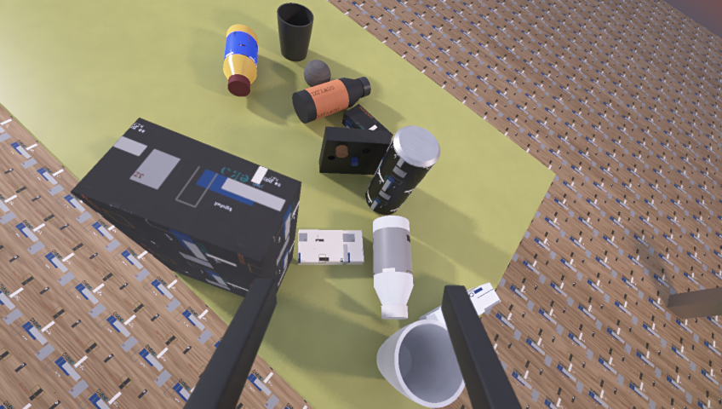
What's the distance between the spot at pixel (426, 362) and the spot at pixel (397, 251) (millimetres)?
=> 120 mm
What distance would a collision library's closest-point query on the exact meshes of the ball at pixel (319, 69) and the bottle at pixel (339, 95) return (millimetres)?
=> 6 mm
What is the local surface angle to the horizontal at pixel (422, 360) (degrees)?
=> 81°
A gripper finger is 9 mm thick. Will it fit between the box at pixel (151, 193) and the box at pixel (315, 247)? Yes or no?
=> no
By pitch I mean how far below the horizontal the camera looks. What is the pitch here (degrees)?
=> 61°
